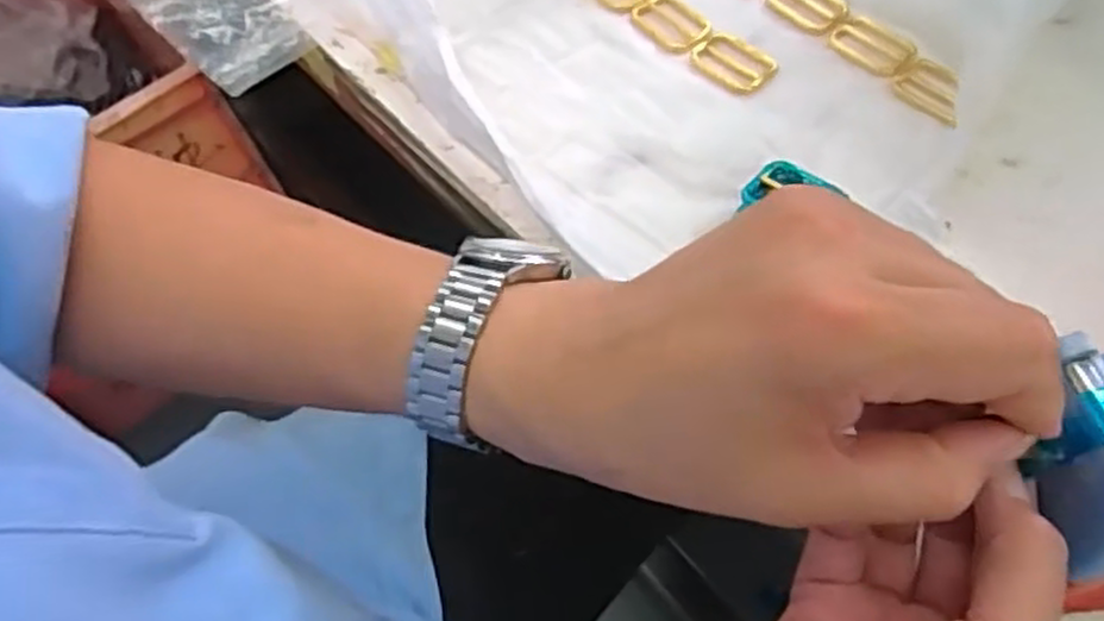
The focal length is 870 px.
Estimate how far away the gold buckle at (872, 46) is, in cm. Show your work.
Edges: (834, 27), (905, 65)
Actual size ≈ 4.4 cm
Apparent size = √((905 − 834)² + (65 − 27)²) = 81 px
Depth = focal length × actual size ÷ apparent size = 870 × 4.4 ÷ 81 = 47.3 cm
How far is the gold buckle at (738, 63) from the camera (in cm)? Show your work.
Edges: (697, 44), (765, 85)
Actual size ≈ 4.4 cm
Apparent size = √((765 − 697)² + (85 − 44)²) = 79 px
Depth = focal length × actual size ÷ apparent size = 870 × 4.4 ÷ 79 = 48.5 cm
